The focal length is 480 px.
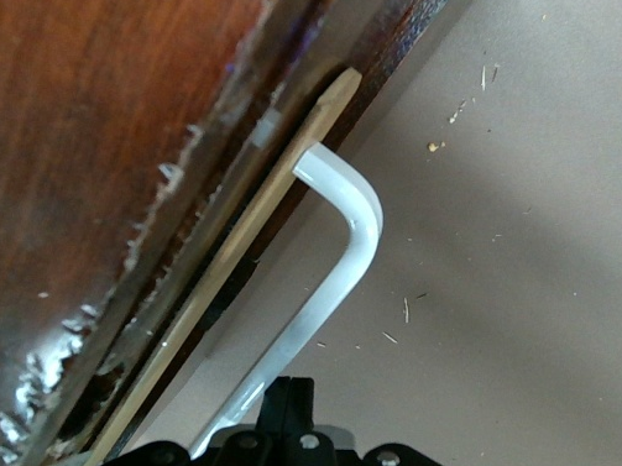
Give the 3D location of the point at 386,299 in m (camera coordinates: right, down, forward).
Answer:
(0.047, 0.042, 0.301)

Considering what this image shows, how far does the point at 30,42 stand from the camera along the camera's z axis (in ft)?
0.227

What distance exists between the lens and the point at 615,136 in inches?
9.31

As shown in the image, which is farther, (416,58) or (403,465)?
(416,58)

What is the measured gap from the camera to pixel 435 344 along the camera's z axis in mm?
302

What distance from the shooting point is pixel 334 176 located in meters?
0.119

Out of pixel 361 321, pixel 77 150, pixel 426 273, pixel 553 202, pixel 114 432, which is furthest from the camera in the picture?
pixel 361 321

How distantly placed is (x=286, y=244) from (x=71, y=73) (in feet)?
0.788

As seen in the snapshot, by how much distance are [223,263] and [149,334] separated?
0.081ft

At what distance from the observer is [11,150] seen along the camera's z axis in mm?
77

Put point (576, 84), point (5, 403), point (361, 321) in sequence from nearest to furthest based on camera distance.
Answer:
point (5, 403) < point (576, 84) < point (361, 321)

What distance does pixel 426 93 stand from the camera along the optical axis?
25.4 centimetres

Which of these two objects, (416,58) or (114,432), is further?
(416,58)

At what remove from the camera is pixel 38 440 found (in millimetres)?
104

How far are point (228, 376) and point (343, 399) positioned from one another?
0.286 ft

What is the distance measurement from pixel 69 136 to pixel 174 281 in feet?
0.132

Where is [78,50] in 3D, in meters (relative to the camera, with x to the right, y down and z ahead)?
(-0.033, -0.026, 0.067)

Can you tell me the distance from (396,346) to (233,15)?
278 mm

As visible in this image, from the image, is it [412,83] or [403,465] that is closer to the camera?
[403,465]

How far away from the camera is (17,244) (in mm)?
83

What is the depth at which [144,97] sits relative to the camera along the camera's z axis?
2.64 inches

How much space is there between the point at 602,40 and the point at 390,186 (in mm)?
126

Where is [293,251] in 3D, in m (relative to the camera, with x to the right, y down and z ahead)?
(-0.011, 0.012, 0.307)
